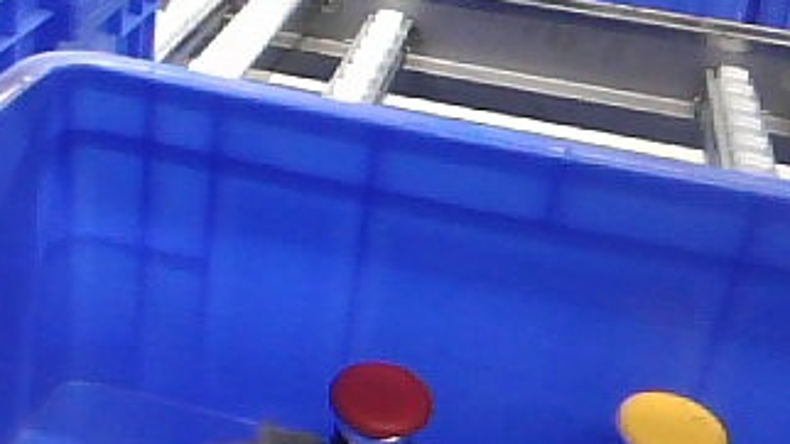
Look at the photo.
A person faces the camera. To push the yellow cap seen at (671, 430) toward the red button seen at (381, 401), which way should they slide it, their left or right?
right

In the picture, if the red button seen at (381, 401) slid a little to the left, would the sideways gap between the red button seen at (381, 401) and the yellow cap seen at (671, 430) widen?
yes

